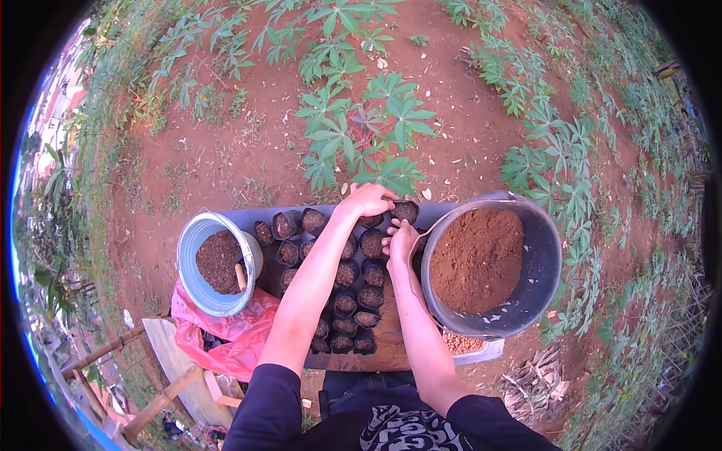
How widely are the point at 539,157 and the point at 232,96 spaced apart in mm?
1978

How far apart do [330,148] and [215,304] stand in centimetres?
61.0

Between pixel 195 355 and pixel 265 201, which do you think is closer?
pixel 195 355

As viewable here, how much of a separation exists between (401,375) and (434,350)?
0.28 m

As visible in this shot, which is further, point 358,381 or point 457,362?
point 457,362

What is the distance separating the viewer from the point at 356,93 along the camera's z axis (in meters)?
1.29

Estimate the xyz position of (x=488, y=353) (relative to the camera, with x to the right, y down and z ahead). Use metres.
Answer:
(0.390, 0.391, 0.588)

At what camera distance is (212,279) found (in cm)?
53.2

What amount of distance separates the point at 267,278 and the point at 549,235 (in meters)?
0.72

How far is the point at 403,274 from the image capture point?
0.43m

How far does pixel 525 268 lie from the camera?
47.7cm

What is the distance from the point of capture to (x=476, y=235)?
19.44 inches

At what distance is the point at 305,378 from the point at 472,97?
88.82 inches

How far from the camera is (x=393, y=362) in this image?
603mm

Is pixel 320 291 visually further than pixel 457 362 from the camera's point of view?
No

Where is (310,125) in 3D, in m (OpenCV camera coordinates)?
(-0.223, -0.427, 0.841)

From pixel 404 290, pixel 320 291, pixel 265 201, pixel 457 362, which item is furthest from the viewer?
pixel 265 201

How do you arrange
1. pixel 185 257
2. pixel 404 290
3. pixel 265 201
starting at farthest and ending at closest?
1. pixel 265 201
2. pixel 185 257
3. pixel 404 290

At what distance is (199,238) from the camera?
510mm

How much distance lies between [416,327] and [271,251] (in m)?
0.43

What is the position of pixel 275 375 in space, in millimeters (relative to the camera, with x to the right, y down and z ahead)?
(-105, 168, 216)

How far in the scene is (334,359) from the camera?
61.3 centimetres

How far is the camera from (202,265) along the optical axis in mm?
519
